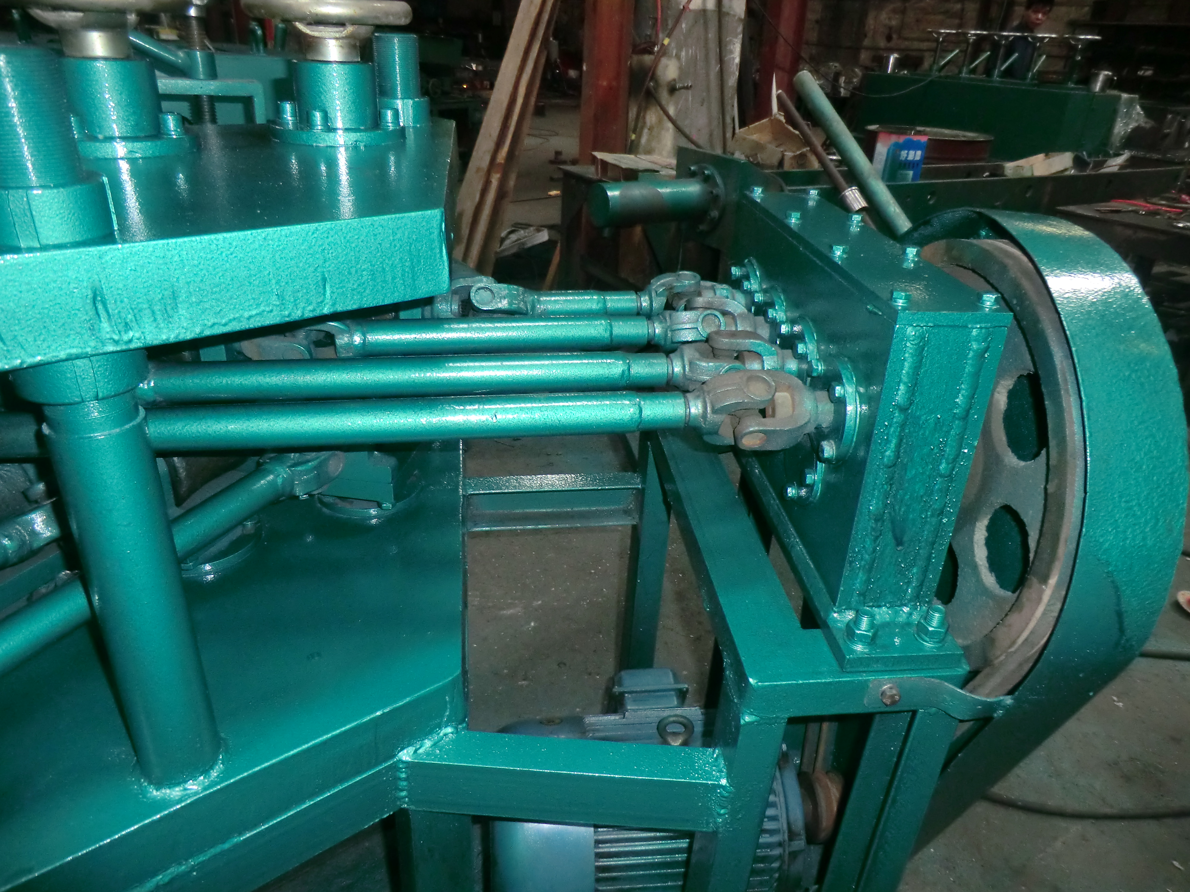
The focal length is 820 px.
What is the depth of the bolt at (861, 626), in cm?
73.0
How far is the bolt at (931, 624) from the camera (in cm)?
73.8
